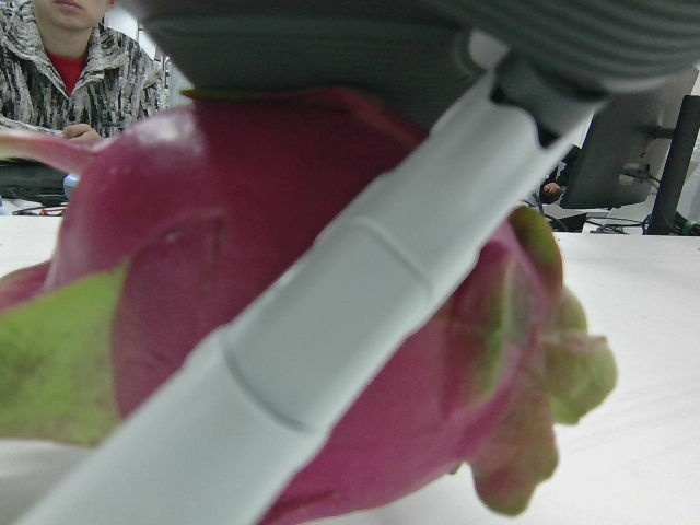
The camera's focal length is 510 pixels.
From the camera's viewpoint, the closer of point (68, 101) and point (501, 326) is point (501, 326).
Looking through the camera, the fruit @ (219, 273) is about 0.088 m away.
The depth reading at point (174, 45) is 0.086 m.
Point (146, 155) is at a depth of 0.095 m.
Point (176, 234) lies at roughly 0.089 m from the camera.
